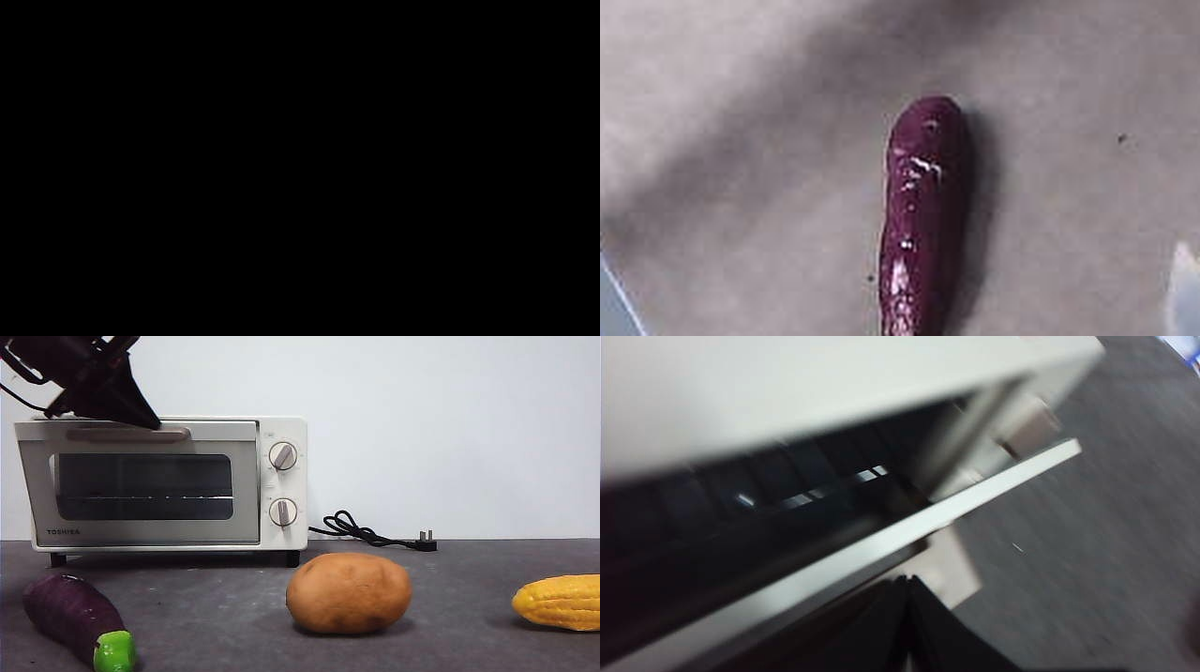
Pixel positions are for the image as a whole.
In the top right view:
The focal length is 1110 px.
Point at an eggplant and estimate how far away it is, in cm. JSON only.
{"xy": [922, 223], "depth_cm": 53.1}
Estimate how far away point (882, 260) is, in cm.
53.3
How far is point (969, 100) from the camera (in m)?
0.602
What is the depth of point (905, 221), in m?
0.534
